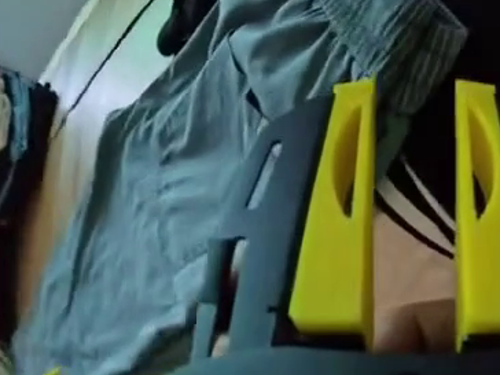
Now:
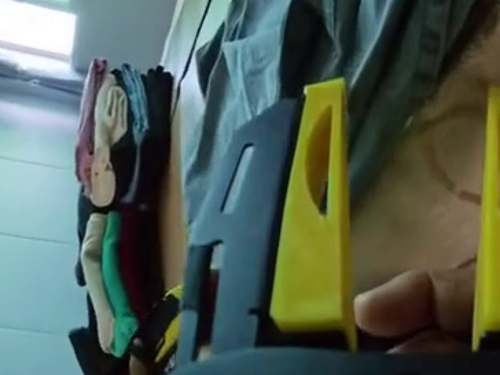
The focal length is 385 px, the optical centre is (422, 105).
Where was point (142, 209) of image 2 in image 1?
[2, 227]
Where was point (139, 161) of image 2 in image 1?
[11, 178]
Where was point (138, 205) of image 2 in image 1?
out of view
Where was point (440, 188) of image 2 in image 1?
hidden
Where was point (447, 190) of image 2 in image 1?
hidden
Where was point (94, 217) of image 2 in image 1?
out of view
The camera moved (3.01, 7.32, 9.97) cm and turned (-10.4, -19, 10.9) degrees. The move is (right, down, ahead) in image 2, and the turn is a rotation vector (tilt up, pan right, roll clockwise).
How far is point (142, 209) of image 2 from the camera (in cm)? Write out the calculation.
Match in image 1: (2, 227)
Lens distortion: too large to triangulate
Depth by eye ~ 110.6 cm
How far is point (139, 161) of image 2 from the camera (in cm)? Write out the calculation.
Match in image 1: (11, 178)
Lens distortion: too large to triangulate
Depth by eye ~ 100.2 cm
